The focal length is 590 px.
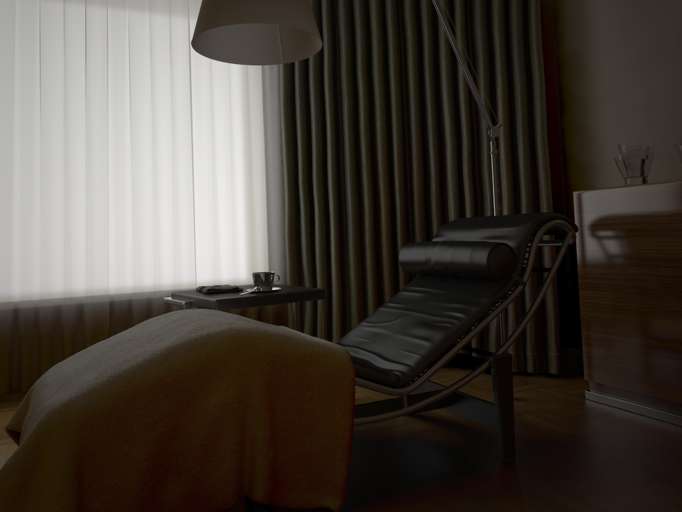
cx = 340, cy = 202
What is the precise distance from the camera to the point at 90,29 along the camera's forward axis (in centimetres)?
315

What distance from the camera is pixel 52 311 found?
2.99 m

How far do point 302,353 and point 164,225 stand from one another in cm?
191

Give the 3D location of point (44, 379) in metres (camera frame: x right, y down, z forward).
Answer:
(-0.87, 0.51, 1.72)

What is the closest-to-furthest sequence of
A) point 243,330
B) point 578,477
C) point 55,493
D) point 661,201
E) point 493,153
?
point 55,493 → point 243,330 → point 578,477 → point 661,201 → point 493,153

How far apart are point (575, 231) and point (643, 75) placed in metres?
1.08

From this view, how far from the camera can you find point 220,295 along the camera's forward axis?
7.95 feet

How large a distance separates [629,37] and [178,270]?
2.59 meters

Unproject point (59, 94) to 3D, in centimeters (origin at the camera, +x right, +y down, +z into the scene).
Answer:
(-147, -57, 308)

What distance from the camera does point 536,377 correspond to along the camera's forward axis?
2.93 metres

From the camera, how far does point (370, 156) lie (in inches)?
131

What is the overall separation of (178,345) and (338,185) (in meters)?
1.98

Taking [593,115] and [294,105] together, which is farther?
[294,105]

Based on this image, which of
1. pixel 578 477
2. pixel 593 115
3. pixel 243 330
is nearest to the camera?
pixel 243 330

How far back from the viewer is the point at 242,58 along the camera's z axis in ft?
7.37

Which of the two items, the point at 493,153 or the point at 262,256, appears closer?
the point at 493,153

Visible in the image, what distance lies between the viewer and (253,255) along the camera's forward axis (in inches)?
135

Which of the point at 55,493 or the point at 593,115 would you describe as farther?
the point at 593,115

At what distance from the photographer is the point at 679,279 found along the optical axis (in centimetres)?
214

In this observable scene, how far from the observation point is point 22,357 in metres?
2.91

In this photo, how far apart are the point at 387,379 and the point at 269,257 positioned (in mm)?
1841

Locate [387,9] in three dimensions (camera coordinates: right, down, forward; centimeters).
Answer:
(26, -109, 333)

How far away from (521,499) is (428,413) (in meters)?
0.81
